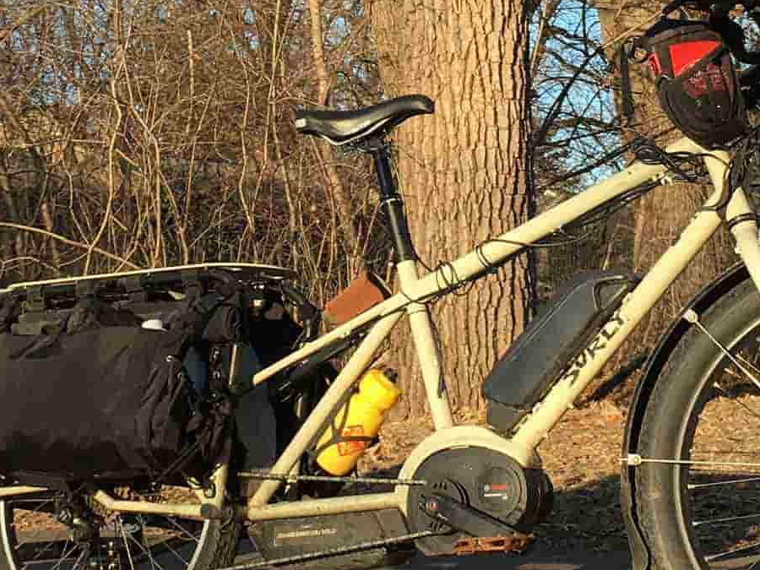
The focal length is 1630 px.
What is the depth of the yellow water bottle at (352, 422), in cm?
469.5
